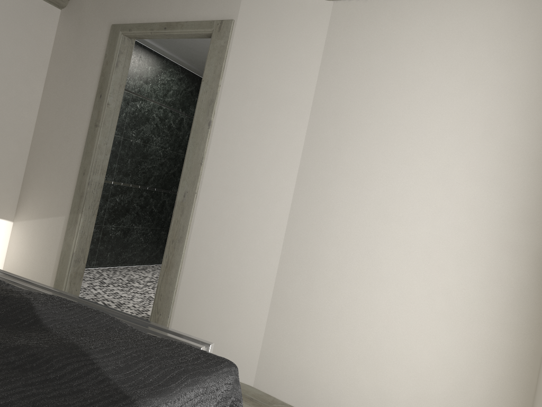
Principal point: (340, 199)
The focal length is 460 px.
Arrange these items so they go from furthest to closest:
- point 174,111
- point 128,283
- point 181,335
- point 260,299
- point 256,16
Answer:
point 174,111, point 128,283, point 256,16, point 260,299, point 181,335

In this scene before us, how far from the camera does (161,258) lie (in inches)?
264

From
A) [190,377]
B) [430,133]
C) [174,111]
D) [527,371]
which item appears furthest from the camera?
[174,111]

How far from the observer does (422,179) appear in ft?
8.93

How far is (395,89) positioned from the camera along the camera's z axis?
2.88 m

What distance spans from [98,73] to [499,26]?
3496 mm

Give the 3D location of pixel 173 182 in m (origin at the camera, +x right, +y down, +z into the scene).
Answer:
(-2.40, -0.26, 6.66)

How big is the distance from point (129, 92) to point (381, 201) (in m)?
4.18

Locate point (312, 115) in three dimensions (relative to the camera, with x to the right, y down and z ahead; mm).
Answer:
(-189, -578, 3159)

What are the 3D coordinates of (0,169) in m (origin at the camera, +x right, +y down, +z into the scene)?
(-3.22, -0.29, 4.39)

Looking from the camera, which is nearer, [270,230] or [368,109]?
[368,109]

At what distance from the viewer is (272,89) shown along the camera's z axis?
129 inches

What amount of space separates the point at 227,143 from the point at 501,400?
7.88ft

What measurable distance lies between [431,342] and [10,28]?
4.56 meters

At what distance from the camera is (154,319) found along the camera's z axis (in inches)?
136

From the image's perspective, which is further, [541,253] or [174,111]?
[174,111]

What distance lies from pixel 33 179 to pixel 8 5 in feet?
5.25

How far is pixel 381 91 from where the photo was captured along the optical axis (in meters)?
2.92

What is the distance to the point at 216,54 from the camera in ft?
11.4

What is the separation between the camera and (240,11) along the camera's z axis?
11.3 ft

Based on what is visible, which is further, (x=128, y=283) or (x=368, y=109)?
(x=128, y=283)

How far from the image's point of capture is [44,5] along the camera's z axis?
4486 millimetres

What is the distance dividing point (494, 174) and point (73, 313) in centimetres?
205
